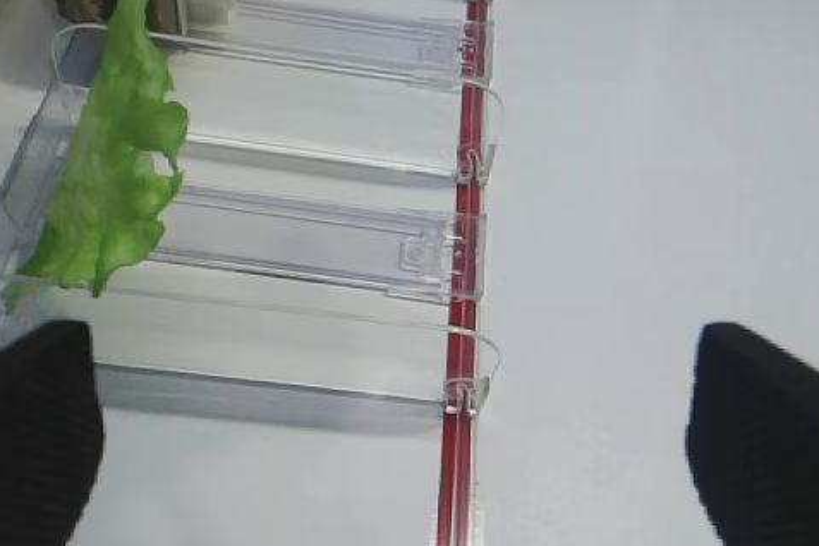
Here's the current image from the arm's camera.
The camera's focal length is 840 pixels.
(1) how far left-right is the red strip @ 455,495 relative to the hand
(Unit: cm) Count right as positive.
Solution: 1.9
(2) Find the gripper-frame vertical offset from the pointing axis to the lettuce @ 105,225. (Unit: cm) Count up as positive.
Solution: -2.9
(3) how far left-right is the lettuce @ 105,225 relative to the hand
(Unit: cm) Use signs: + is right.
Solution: -8.8
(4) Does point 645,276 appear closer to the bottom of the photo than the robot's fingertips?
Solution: no
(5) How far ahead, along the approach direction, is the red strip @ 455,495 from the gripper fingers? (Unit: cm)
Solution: 12.4
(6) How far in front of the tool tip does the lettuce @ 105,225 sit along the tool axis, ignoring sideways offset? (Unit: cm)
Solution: 13.3
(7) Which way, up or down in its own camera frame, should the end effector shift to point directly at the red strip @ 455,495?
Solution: down
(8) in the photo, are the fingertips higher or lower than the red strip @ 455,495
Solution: higher
